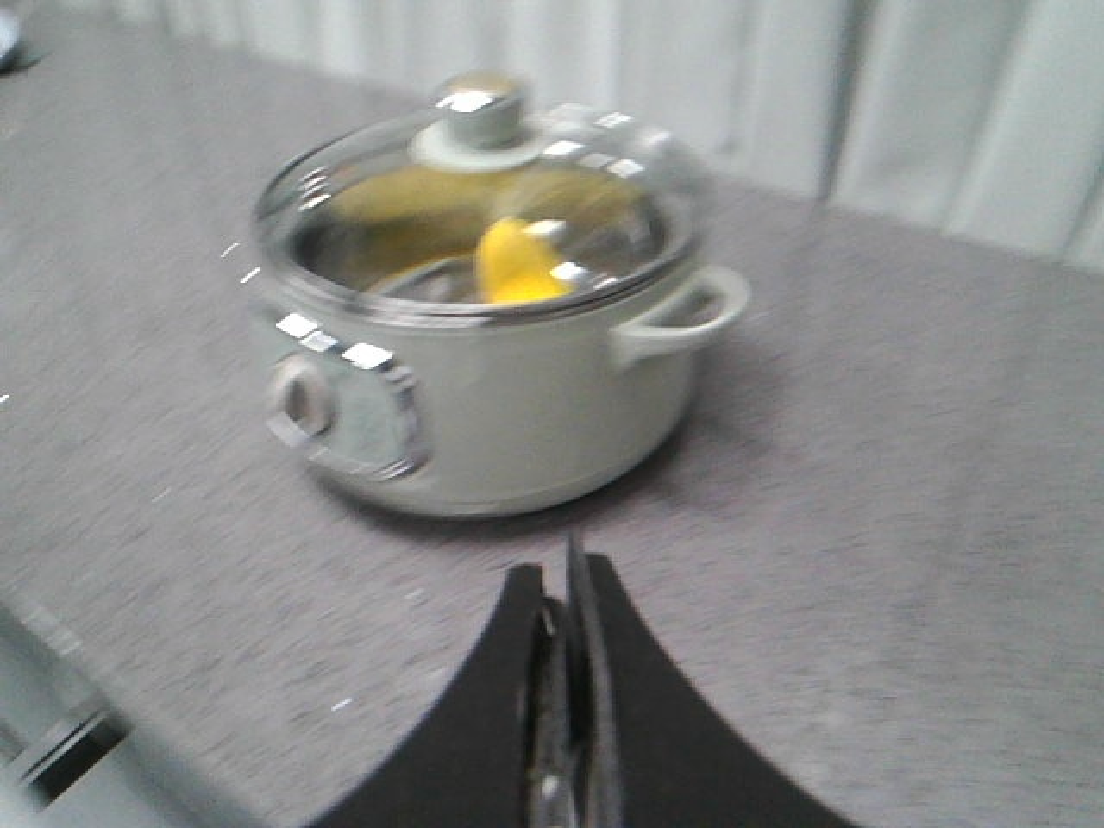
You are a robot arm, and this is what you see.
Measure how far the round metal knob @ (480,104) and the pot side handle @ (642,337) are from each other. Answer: The distance is about 14.0 centimetres.
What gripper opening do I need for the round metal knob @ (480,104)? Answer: Around 3.9 centimetres, I'd say.
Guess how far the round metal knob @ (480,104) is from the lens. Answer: About 41.2 centimetres.
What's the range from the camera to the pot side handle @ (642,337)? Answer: That's 38.5 centimetres.
